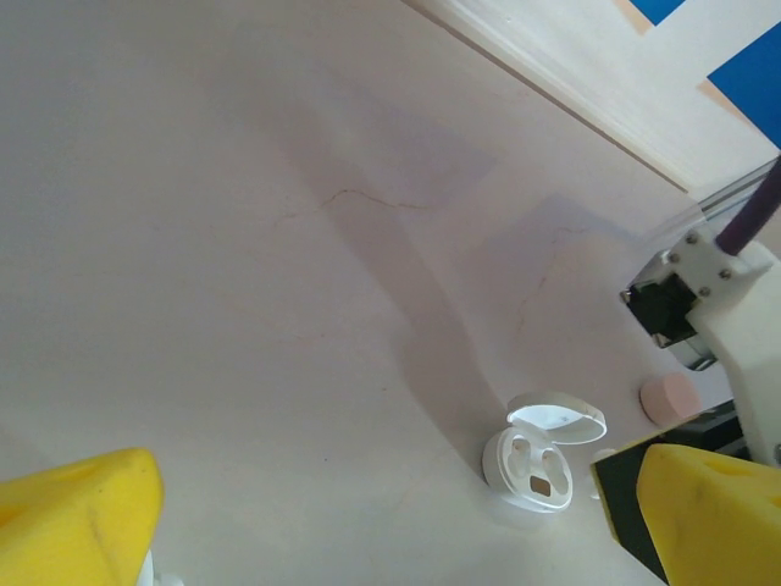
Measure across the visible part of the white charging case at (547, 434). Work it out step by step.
True size ≈ 6.4 cm
Edges: (512, 504), (568, 395)
Apparent size = √((568 - 512)² + (504 - 395)²) = 123 px
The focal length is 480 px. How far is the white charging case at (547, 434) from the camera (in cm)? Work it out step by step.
Distance = focal length × true size / apparent size = 480 × 6.4 / 123 = 25.0 cm
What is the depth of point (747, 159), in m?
0.763
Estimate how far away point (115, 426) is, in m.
0.172
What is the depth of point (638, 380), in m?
0.409
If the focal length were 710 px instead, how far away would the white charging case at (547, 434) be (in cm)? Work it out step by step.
Distance = focal length × true size / apparent size = 710 × 6.4 / 123 = 36.9 cm
